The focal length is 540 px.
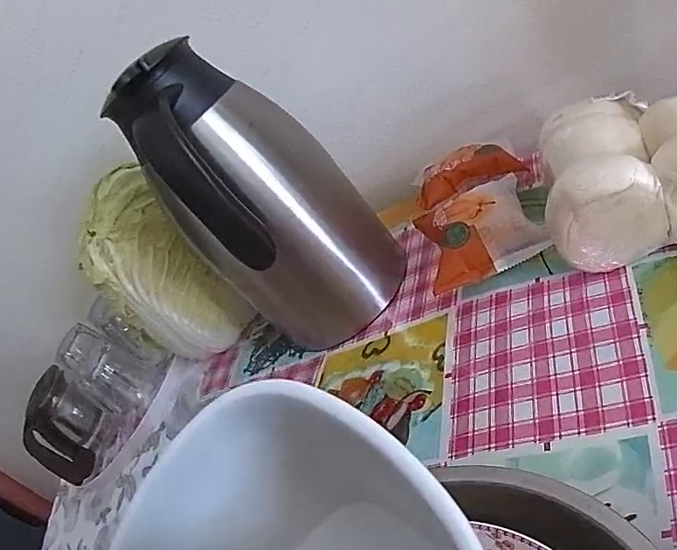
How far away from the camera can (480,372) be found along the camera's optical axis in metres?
0.321

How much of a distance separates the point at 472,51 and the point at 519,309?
10.29 inches

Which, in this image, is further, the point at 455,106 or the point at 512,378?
the point at 455,106

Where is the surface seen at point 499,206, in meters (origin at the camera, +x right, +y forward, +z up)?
(0.110, 0.369, 0.052)

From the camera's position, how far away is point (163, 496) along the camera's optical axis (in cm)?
13.8

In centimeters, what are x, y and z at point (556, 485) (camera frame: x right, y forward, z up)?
(8.5, 18.5, -8.1)

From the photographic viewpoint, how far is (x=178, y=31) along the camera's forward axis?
18.98 inches

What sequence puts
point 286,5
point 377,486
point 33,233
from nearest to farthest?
point 377,486, point 286,5, point 33,233

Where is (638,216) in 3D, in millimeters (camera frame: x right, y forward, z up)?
(170, 281, 43)

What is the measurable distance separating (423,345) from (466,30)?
0.947 feet

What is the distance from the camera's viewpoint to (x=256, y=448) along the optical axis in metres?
0.144

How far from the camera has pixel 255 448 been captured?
14.4 centimetres

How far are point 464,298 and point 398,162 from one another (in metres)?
0.219

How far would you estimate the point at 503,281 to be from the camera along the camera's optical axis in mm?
368

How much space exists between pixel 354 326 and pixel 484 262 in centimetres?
12.2

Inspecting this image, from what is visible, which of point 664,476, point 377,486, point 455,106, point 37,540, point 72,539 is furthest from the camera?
point 37,540

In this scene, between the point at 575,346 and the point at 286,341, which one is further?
the point at 286,341

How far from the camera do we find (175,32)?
48.3 centimetres

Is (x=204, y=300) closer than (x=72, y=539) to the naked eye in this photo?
Yes

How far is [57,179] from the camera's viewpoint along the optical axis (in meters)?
0.619

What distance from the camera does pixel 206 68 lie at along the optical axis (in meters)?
0.361

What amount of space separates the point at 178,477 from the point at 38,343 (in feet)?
2.876
